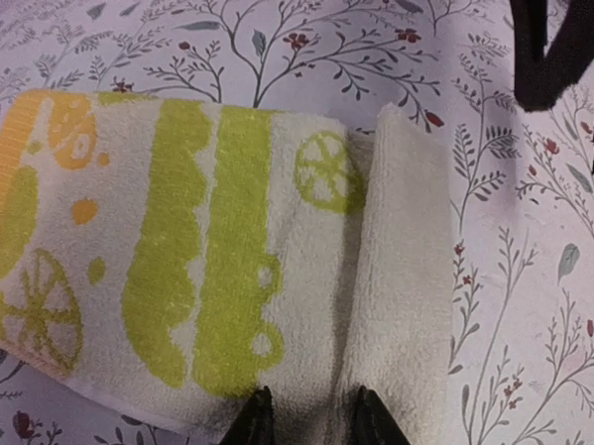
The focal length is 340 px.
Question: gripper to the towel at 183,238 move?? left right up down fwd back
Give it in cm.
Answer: 4.4cm left, 3.9cm up and 3.4cm forward

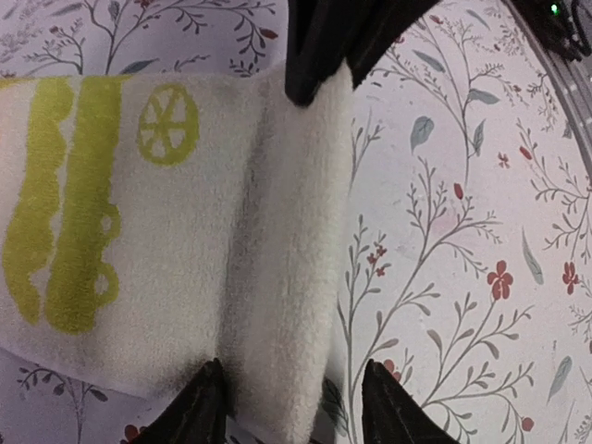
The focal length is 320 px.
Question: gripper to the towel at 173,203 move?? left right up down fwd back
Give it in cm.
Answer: 4.5cm left, 4.4cm up and 4.0cm forward

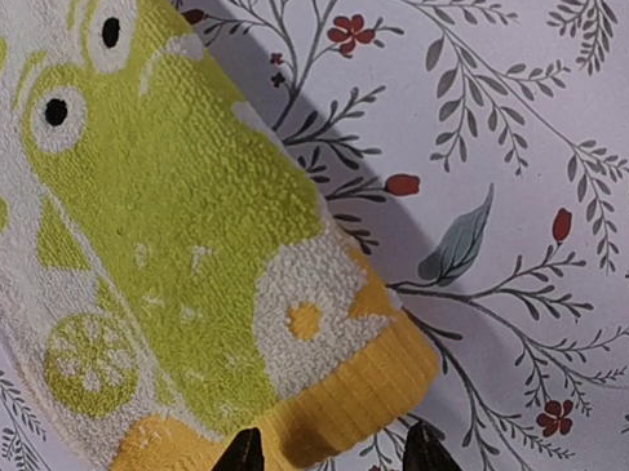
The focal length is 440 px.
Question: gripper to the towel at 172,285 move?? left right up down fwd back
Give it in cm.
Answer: 4.3cm left, 2.4cm up and 3.2cm forward

